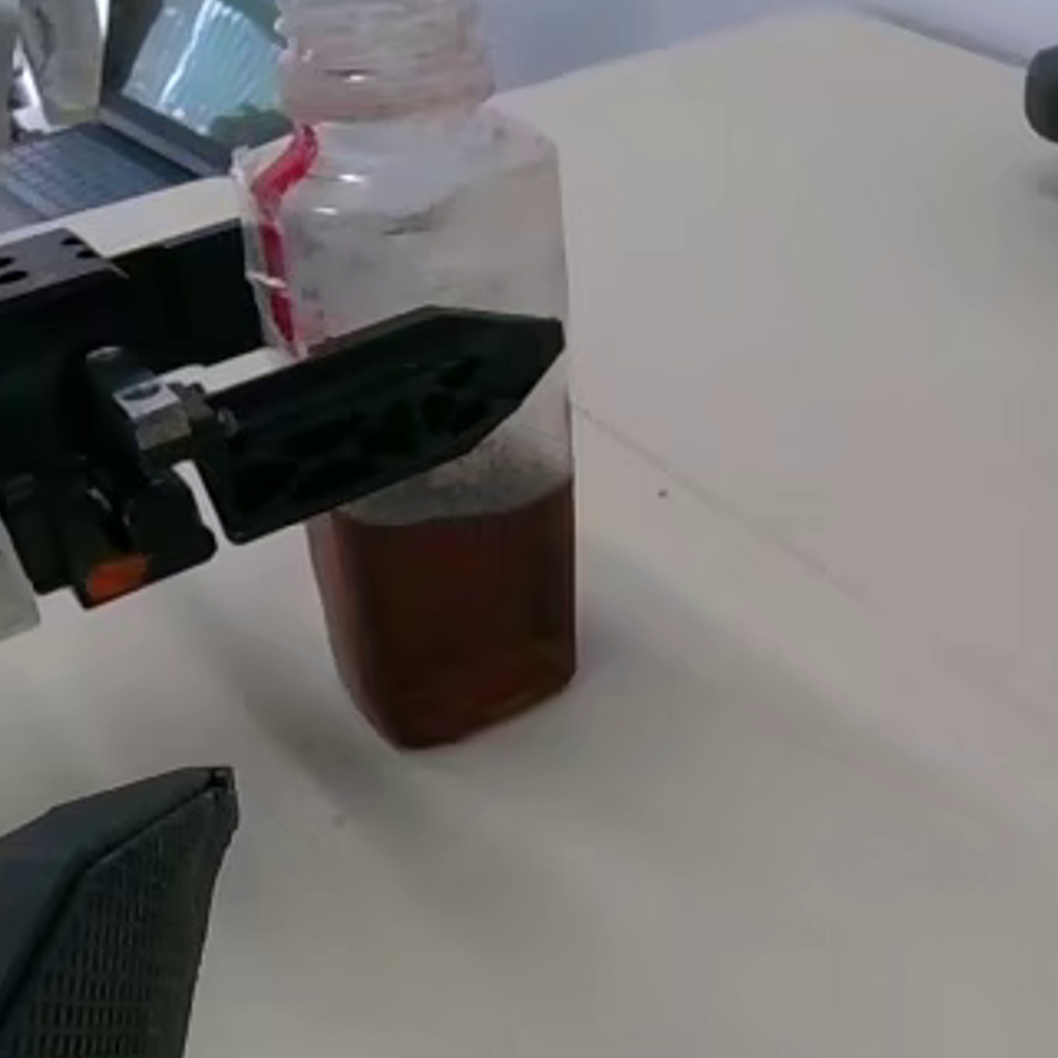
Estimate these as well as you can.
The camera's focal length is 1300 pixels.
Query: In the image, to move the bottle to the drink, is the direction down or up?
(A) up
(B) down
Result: (B)
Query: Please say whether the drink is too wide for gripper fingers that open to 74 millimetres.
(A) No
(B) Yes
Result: (A)
